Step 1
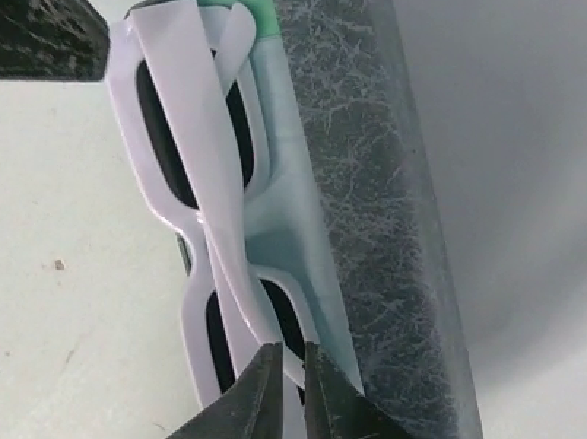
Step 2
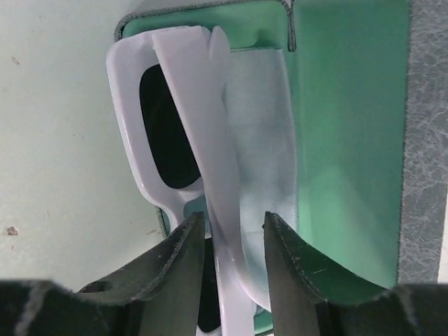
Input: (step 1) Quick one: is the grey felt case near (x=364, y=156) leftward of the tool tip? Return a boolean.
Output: false
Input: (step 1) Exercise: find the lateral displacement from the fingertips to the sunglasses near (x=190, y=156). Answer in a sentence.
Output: Measured sideways from the fingers, the position of the sunglasses near (x=190, y=156) is 1.1 inches to the left.
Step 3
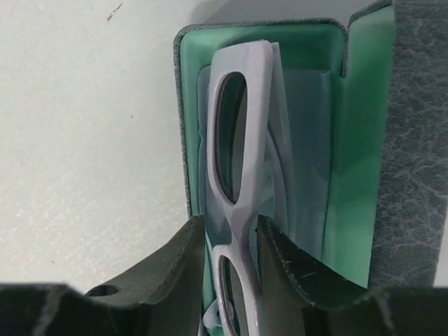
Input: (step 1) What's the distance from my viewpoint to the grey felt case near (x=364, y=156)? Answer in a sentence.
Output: From where the picture was taken, the grey felt case near (x=364, y=156) is about 4.1 inches away.
